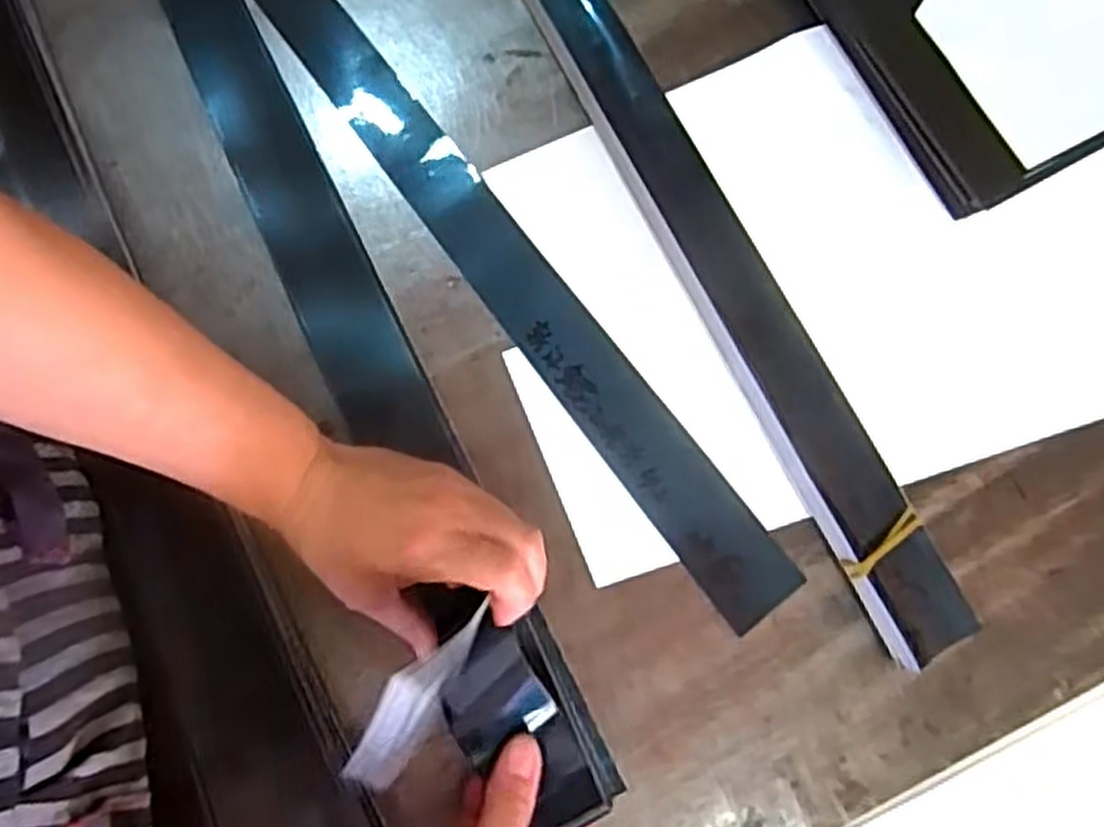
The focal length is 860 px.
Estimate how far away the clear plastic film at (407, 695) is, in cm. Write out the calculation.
Edge pixels: (484, 598), (384, 792)
Real size ≈ 8.7 cm
Apparent size = √((484 - 384)² + (792 - 598)²) = 218 px
Depth = focal length × real size / apparent size = 860 × 8.7 / 218 = 34.3 cm
